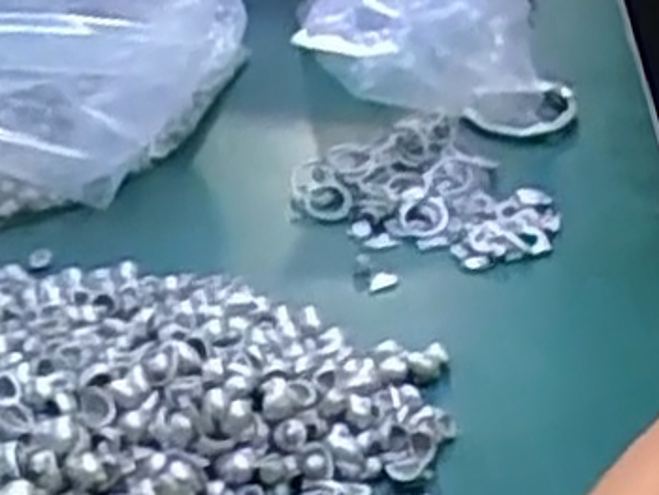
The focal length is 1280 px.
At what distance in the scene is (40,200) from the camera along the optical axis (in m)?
0.56

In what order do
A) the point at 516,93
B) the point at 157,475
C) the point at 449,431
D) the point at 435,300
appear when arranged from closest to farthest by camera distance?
the point at 157,475, the point at 449,431, the point at 435,300, the point at 516,93

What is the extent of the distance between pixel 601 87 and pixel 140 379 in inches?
13.63

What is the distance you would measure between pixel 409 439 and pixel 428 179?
176mm

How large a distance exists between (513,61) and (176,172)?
0.596ft

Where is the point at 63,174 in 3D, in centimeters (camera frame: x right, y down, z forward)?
(-11.2, -3.1, 55.0)

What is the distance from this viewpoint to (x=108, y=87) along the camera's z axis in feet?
1.86

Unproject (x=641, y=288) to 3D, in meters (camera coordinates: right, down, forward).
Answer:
(0.125, 0.017, 0.508)

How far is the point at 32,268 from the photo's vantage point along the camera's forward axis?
52.3cm

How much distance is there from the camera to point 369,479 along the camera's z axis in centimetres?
41.4

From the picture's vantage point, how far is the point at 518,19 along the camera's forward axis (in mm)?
665

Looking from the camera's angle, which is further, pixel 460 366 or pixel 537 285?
pixel 537 285

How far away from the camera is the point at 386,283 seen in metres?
0.52

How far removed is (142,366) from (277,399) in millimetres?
45

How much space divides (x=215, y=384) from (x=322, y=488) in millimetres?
49

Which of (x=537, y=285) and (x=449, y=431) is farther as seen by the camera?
(x=537, y=285)

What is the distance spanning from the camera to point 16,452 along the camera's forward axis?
37.2cm

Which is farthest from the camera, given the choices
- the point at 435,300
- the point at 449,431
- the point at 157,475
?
the point at 435,300

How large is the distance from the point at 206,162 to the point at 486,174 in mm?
133

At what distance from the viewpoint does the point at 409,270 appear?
52.7 centimetres

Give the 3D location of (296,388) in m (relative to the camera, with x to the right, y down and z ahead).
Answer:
(-0.011, 0.047, 0.427)

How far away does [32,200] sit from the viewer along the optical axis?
0.56 meters

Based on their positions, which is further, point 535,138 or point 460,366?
point 535,138
